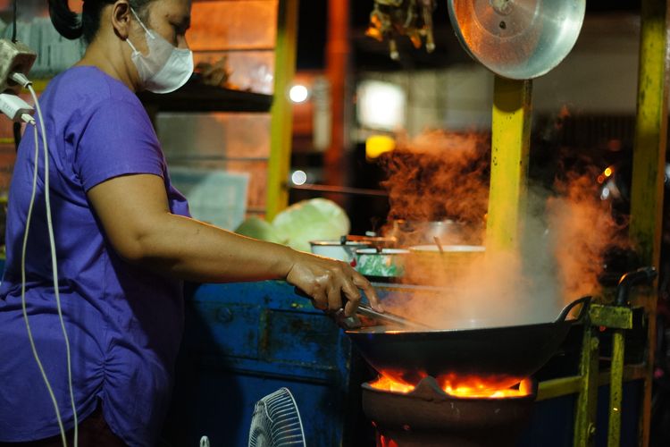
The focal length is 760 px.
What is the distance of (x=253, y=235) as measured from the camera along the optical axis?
398 cm

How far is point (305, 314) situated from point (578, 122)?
10.4 metres

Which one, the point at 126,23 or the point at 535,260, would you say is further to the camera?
the point at 535,260

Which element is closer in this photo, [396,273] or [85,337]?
[85,337]

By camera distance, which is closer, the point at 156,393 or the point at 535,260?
the point at 156,393

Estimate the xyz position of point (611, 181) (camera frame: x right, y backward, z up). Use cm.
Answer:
(198, -546, 30)

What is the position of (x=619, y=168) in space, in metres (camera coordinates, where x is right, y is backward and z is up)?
(2.11, -5.66, 0.41)

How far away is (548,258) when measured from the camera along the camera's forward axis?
3215 mm

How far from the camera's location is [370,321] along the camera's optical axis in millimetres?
2418

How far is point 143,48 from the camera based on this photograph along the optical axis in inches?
83.2

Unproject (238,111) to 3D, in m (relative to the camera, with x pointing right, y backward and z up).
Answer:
(-0.68, -5.43, 0.80)

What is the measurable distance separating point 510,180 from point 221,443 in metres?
1.58

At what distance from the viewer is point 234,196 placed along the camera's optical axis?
5.45 m

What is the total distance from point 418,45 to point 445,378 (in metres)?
3.16

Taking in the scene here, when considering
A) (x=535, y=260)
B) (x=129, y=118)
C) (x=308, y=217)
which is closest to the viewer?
(x=129, y=118)

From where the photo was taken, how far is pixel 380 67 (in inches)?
579

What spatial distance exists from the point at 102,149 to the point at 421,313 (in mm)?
1377

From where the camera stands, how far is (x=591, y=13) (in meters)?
11.7

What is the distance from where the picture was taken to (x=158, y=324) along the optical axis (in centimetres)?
214

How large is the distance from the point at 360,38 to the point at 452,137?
29.0 feet

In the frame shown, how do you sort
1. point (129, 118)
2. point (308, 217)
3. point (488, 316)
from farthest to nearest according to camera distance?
1. point (308, 217)
2. point (488, 316)
3. point (129, 118)

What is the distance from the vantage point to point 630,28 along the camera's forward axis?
11.3m

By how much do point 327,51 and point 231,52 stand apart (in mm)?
7701
